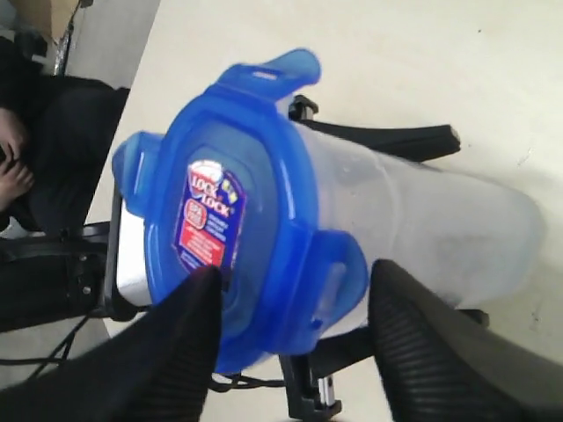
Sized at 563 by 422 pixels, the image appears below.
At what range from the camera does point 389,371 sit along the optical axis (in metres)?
0.103

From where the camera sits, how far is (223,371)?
11.9 centimetres

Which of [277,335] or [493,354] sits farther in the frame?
[277,335]

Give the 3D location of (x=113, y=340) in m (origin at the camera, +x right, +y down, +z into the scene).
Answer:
(-0.030, 0.026, 0.077)

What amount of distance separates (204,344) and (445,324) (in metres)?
0.052

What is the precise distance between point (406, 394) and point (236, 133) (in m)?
0.075

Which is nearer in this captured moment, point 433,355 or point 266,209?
point 433,355

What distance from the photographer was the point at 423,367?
0.081 m

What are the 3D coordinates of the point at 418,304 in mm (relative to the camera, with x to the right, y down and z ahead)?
(28, 23, 89)

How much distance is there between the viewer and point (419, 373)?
0.274ft

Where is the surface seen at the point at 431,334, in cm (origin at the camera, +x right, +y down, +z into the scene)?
(2.7, 2.5, 7.8)

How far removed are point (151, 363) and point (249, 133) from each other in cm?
6.5

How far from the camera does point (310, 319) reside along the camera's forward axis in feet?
0.363

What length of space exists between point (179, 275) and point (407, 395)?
0.073m

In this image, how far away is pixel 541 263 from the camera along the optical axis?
27.1cm

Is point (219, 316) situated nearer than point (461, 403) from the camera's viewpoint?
No

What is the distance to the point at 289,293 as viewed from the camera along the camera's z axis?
0.352 ft

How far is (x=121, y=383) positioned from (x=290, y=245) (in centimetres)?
5.4

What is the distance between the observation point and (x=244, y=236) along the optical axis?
116 mm

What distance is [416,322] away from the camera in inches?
3.35
